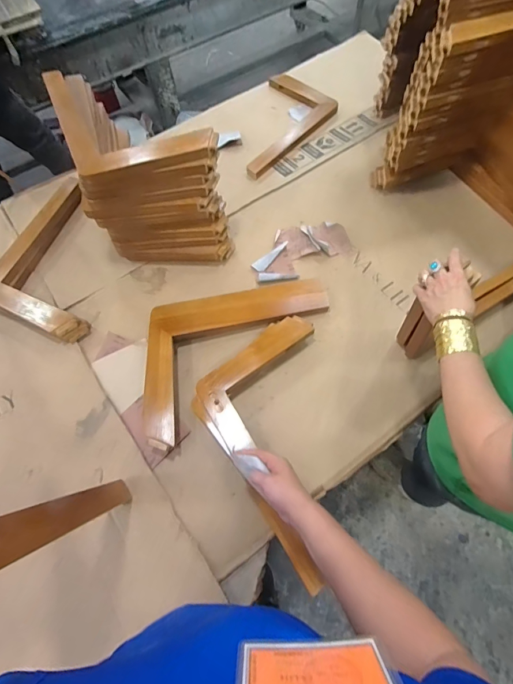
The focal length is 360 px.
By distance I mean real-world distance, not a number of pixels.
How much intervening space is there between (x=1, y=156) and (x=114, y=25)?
89.3 cm

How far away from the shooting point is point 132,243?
95.2 cm

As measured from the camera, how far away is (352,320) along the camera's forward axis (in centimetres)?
90.0

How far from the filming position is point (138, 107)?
2236 mm

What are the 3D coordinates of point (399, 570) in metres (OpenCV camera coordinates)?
(0.487, 0.780, 1.228)

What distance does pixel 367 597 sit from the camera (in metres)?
0.398

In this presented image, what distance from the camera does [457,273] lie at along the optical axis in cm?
56.7

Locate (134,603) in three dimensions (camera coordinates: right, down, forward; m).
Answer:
(-0.223, 0.478, 0.661)

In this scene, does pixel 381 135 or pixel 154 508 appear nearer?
pixel 154 508

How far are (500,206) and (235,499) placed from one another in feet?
3.483

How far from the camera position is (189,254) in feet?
3.228

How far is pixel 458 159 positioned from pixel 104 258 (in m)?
1.114

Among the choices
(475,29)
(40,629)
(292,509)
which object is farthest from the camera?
(475,29)

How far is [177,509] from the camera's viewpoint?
737 millimetres

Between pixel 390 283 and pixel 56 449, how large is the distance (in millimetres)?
913

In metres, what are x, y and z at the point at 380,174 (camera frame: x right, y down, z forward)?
(0.369, -0.498, 1.062)

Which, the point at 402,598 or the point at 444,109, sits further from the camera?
the point at 444,109

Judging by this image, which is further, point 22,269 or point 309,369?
point 22,269

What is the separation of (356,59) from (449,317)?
4.537ft

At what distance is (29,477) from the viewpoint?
79.5 cm

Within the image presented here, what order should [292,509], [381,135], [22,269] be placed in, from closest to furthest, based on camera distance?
1. [292,509]
2. [22,269]
3. [381,135]

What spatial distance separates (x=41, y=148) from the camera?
1.476m

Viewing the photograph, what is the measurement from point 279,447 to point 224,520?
183 mm
